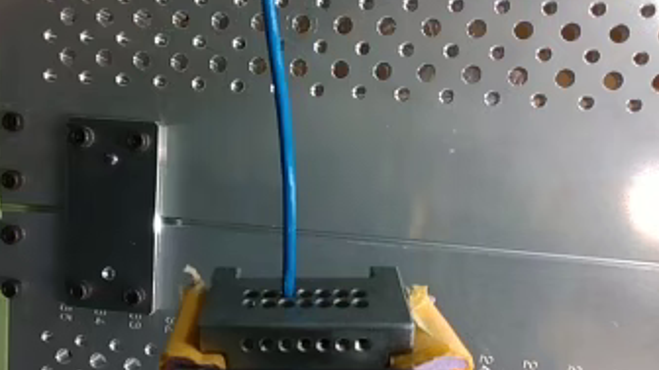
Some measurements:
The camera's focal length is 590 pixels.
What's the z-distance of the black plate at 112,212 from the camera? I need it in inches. 12.0
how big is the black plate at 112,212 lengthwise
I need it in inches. 3.8
